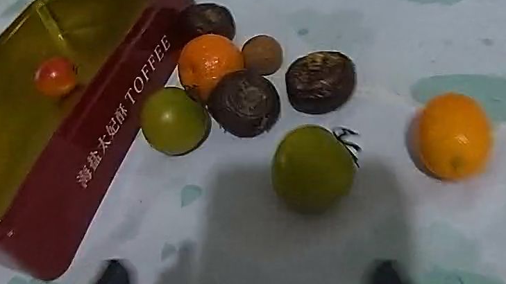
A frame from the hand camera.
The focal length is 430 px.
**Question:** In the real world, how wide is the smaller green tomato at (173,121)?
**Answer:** 3.7 cm

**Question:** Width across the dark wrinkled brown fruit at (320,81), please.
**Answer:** 3.7 cm

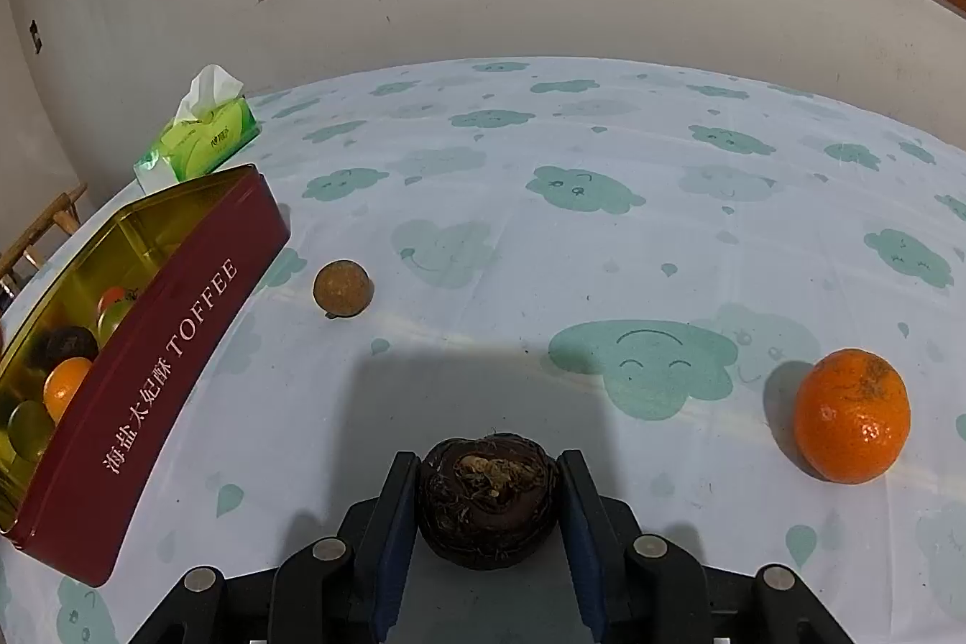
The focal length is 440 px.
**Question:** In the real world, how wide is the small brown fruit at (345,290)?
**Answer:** 2.4 cm

